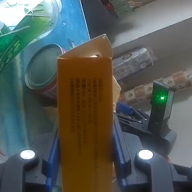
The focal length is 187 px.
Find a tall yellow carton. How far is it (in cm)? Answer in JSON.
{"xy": [86, 142], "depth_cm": 9.4}
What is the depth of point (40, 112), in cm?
23.8
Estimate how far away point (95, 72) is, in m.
0.096
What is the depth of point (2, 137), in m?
0.172
